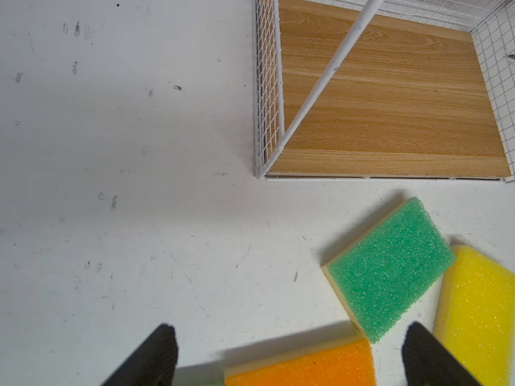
(1) Seen from the camera, does reaching the yellow foam sponge at [478, 293] from its left put the hand between the light green foam sponge at [380, 275] and the yellow foam sponge at [478, 293]?
Solution: yes
(2) Someone behind the camera is looking at the light green foam sponge at [380, 275]. Which way should they turn their head to see the yellow foam sponge at [478, 293], right or left?
Solution: right
